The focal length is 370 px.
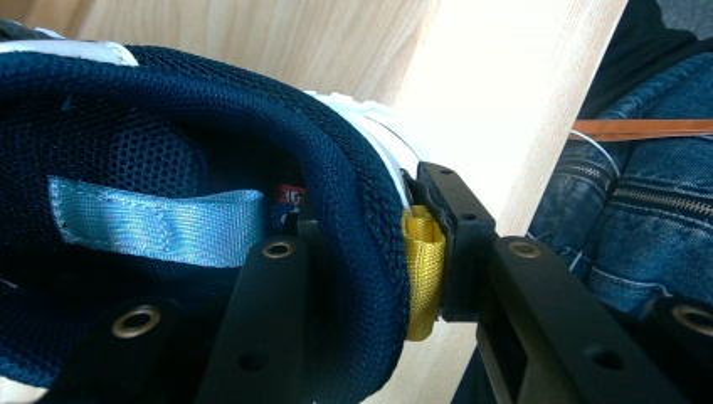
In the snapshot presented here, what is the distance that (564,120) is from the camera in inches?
9.48

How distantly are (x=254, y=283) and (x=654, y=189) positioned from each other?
247mm

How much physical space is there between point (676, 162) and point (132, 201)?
278 mm

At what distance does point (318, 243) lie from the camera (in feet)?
0.270

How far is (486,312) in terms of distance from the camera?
0.278 ft

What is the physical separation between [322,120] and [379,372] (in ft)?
0.198

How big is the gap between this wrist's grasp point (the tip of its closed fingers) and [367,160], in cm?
1.8

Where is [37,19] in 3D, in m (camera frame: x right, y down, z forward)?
(-0.181, -0.104, 0.206)

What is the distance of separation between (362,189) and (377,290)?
0.075 ft

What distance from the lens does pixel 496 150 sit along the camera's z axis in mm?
237

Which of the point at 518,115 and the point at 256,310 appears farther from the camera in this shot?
the point at 518,115

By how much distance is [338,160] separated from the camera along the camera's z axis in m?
0.085

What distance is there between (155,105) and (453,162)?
0.185 meters

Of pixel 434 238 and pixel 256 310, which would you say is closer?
pixel 256 310

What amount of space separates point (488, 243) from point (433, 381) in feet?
0.617

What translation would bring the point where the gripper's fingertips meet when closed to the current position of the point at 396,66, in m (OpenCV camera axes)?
(0.020, -0.081, 0.122)

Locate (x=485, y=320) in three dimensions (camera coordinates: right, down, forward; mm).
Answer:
(30, 28, 86)

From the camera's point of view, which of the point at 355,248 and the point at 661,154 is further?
the point at 661,154

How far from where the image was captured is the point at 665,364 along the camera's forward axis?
0.062 m

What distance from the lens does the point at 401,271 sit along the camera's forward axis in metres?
0.081

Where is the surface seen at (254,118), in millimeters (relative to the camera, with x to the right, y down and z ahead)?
(-24, -20, 87)

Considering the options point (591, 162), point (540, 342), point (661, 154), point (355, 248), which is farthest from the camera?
point (591, 162)

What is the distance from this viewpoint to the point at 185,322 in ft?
0.208

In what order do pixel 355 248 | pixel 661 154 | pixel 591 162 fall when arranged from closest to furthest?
pixel 355 248, pixel 661 154, pixel 591 162

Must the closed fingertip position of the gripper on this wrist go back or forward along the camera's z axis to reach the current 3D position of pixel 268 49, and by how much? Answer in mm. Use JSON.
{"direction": "forward", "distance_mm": 115}

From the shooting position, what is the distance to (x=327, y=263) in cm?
8.2

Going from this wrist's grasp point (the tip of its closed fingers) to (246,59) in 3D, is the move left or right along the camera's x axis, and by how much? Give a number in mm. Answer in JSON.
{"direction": "left", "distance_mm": 72}
